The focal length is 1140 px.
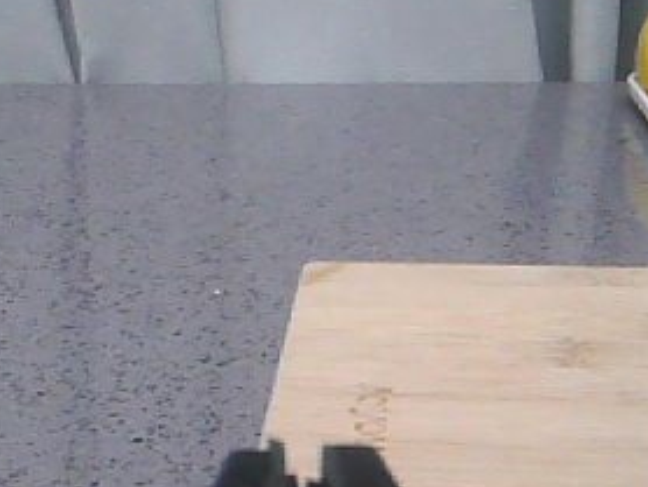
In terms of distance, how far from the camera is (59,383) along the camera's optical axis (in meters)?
0.335

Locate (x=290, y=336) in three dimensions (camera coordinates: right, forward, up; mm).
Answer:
(-10, 324, -27)

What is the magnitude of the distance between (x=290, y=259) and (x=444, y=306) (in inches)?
3.82

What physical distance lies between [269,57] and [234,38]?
0.078 feet

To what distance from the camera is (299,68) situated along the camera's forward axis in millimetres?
693

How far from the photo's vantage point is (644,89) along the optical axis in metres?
0.609

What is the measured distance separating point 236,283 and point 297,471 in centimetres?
14.7

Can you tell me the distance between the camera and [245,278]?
1.342 ft

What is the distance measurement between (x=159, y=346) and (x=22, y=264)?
3.66 inches

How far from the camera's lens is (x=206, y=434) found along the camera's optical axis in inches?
12.09

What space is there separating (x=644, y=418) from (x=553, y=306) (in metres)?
0.066

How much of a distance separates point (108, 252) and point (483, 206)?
0.156m

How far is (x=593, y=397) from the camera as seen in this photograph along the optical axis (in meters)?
0.291

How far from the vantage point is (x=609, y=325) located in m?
0.330

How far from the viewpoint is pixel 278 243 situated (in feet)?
1.448

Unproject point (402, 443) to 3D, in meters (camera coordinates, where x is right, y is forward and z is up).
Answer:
(0.019, 0.271, -0.048)

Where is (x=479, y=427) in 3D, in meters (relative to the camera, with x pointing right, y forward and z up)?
(0.038, 0.278, -0.045)

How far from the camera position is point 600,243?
0.436 metres
